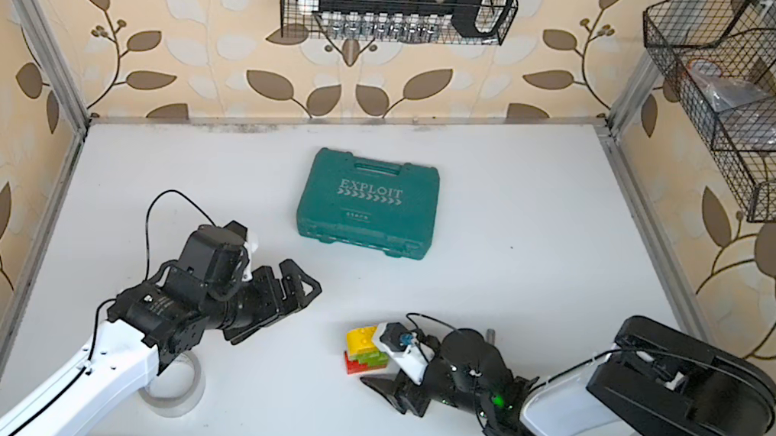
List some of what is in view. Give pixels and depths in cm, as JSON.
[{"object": "clear plastic bag", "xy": [750, 114], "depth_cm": 71.2}, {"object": "green tool case", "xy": [392, 208], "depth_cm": 103.2}]
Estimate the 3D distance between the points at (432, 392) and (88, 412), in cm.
47.1
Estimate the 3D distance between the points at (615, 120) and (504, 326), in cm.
59.4
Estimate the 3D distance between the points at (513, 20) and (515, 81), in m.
0.34
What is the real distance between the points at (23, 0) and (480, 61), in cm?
87.3
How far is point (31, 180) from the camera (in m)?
1.04
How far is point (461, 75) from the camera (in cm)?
117.4
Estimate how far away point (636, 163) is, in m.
1.22
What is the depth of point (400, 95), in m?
1.22
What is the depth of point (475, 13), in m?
0.87
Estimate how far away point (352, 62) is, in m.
1.15
